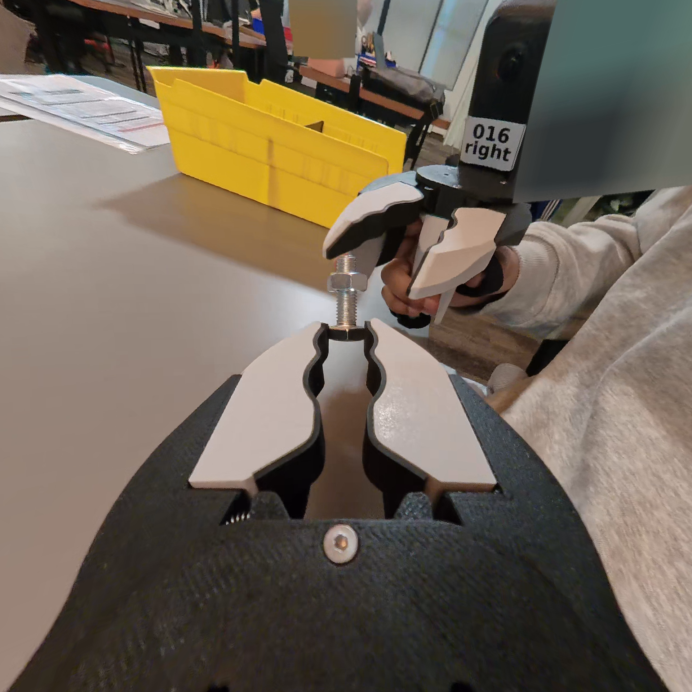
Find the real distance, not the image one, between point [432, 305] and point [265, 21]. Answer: 365.8cm
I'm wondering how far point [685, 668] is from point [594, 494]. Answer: 6.7cm
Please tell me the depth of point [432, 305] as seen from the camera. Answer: 22.8cm
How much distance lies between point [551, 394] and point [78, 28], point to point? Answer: 280.0cm
